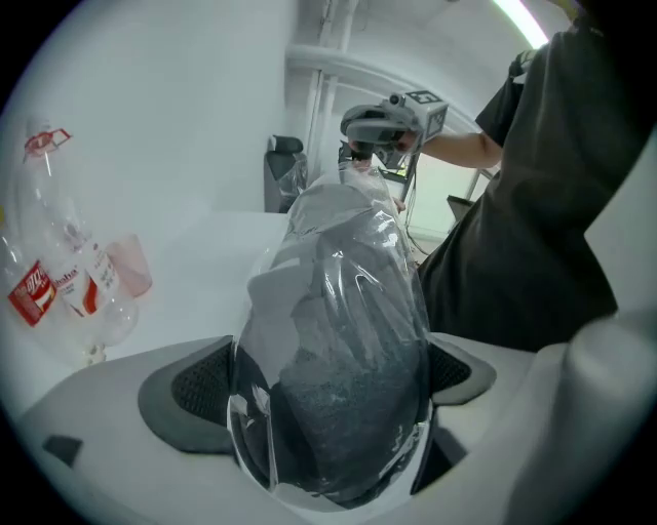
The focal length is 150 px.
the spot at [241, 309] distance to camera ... 0.22 m
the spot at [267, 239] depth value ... 0.39 m
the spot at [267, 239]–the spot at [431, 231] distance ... 3.13 m
